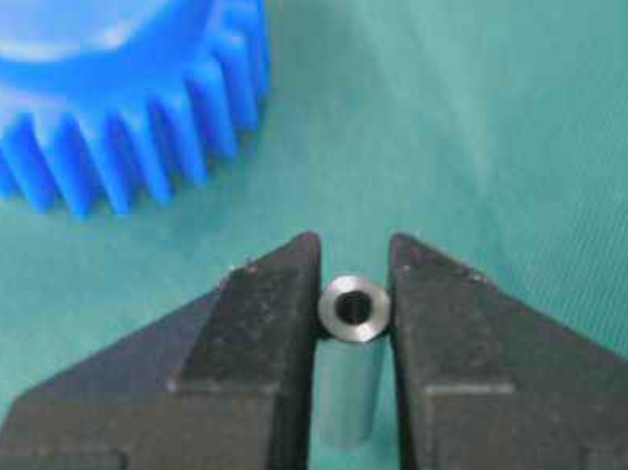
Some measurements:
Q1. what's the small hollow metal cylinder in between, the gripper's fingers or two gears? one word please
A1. fingers

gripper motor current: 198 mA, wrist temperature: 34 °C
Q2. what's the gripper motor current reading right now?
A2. the gripper motor current is 198 mA.

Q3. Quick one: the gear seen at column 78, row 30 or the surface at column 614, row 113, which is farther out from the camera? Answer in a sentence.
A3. When the surface at column 614, row 113 and the gear seen at column 78, row 30 are compared by camera distance, the farther is the surface at column 614, row 113.

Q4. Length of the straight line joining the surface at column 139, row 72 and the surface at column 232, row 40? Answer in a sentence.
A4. Taking depth into account, the surface at column 139, row 72 and the surface at column 232, row 40 are 22 mm apart.

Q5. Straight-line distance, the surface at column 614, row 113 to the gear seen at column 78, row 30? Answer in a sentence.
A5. Between the surface at column 614, row 113 and the gear seen at column 78, row 30, the distance is 124 mm.

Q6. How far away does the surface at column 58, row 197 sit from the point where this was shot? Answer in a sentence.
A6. The surface at column 58, row 197 sits 239 mm from the camera.

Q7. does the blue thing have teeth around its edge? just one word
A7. yes

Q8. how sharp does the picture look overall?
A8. a bit soft and blurry

